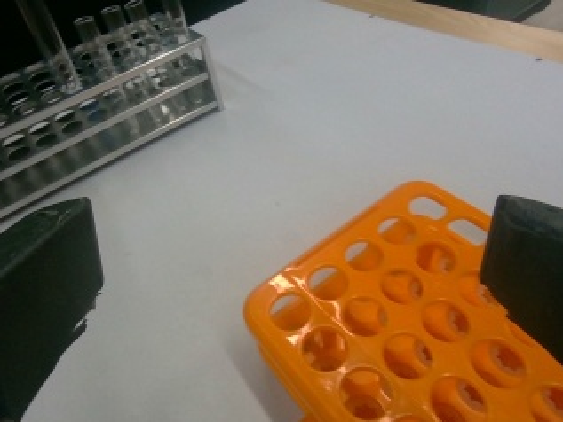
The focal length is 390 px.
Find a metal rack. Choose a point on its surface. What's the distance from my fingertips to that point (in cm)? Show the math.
Where the fingertips would meet: pixel (292, 235), depth ~ 11.2 cm
Metal rack: pixel (158, 93), depth ~ 34.1 cm
Forward = object depth - fingertip depth = 34.1 - 11.2 = 22.9 cm
Right of the fingertips ~ -10.0 cm
Down from the fingertips ~ -11.2 cm
Distance = sqrt(forward**2 + right**2 + down**2) = sqrt(22.9**2 + (-10.0)**2 + (-11.2)**2) = 27.4 cm
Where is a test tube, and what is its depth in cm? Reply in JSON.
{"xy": [68, 75], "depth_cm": 31.7}
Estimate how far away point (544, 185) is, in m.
0.254
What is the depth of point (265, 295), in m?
0.177
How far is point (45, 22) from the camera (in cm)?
31.2
